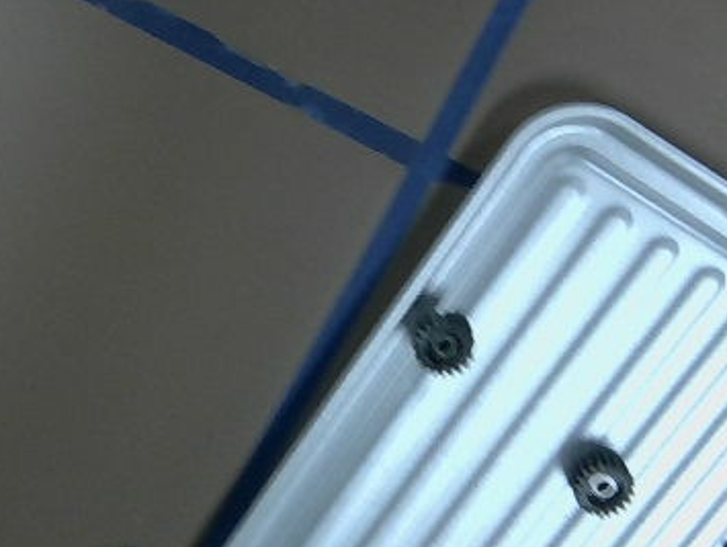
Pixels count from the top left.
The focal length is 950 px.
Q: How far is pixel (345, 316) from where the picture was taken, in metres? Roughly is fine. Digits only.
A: 0.34
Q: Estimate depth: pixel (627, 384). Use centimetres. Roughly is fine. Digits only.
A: 35
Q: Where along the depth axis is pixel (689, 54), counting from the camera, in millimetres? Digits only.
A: 318
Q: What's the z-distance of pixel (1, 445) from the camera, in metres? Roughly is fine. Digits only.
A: 0.36
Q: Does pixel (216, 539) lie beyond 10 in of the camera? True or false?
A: true
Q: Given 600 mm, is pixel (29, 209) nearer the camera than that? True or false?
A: true
